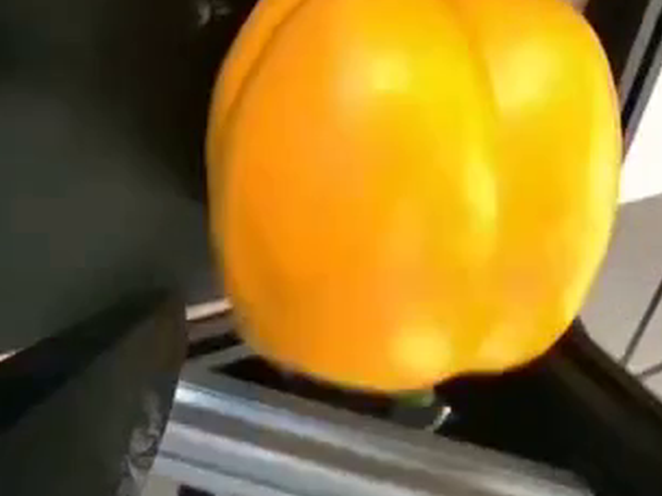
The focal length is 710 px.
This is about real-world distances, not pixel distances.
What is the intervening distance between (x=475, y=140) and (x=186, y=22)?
71 mm

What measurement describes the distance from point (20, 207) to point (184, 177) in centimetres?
3.6

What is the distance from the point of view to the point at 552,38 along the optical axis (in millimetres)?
121

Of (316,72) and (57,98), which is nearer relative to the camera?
(316,72)

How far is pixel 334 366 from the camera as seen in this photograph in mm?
130

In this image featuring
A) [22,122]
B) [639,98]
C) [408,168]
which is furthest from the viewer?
[639,98]

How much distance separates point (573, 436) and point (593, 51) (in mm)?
91

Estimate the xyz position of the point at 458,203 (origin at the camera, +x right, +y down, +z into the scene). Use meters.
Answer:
(0.021, -0.007, 0.115)

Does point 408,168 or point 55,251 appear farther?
point 55,251

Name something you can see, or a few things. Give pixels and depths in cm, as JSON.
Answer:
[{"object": "pepper", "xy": [410, 172], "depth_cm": 11.3}]

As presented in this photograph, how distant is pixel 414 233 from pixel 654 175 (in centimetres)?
21.2

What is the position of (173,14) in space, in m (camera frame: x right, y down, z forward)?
(-0.032, -0.048, 0.148)

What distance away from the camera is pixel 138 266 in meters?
0.184

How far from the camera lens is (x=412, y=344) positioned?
12.5 cm

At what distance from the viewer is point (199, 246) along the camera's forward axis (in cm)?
19.0

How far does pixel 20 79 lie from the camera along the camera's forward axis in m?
0.142

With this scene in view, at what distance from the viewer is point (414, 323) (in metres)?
0.123

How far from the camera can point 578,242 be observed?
0.421ft
